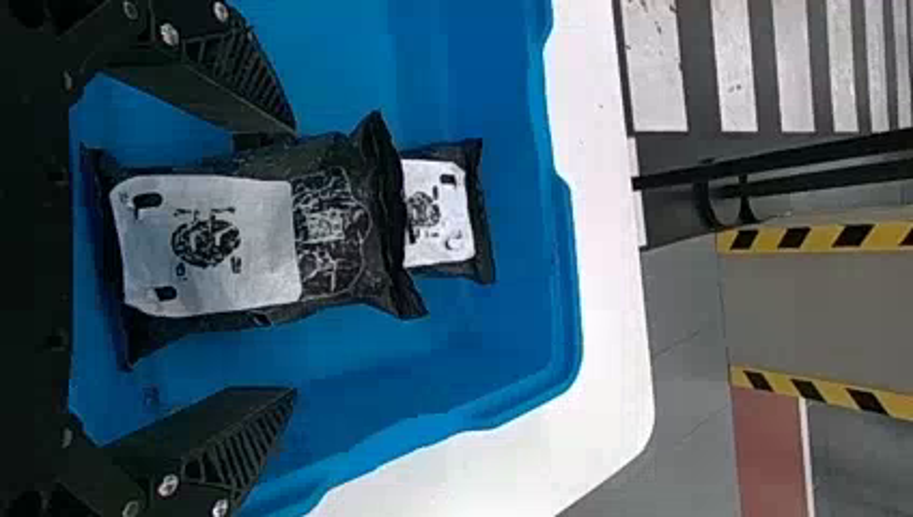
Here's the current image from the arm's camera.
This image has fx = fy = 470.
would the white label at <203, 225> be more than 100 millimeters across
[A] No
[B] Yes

[A]

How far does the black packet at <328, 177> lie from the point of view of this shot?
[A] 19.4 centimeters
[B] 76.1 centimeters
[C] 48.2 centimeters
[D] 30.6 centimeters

[A]

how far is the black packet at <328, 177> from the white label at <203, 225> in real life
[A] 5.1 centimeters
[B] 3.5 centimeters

[A]

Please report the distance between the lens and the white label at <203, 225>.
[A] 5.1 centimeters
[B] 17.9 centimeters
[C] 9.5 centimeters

[B]

